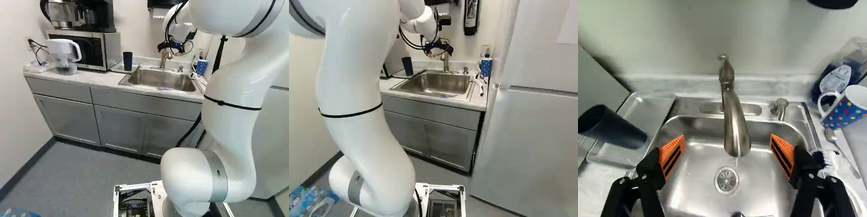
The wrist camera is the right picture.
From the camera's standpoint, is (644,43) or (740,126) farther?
(644,43)

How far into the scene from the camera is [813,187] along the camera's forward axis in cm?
9.3

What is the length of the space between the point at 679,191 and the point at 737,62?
595mm

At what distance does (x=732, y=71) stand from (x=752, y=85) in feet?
0.535

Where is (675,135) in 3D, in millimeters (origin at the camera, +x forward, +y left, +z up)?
(501, 235, -104)

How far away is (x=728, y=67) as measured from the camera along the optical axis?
11.36 inches

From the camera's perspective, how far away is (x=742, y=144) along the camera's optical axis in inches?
7.49

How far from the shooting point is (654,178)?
109 millimetres

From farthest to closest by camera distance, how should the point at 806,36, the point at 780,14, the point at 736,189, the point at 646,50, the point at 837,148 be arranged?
the point at 736,189
the point at 646,50
the point at 837,148
the point at 806,36
the point at 780,14

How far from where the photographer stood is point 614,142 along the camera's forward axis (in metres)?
0.310

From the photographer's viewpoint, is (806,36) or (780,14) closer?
(780,14)

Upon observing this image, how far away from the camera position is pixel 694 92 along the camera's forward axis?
1.676 ft

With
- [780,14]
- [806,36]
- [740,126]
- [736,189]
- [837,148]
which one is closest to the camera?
[740,126]

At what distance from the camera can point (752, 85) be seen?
1.445 feet

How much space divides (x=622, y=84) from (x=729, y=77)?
561 millimetres

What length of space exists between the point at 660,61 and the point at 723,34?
273 mm

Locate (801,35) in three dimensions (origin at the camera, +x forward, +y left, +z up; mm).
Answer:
(301, -215, 221)

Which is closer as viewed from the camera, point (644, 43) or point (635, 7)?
point (635, 7)

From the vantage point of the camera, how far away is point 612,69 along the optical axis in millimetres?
485

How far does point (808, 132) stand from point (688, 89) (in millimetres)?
514

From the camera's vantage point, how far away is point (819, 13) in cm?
25.7

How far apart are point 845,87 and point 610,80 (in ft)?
2.731

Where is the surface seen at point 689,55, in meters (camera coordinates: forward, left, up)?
(0.393, 0.135, 0.209)
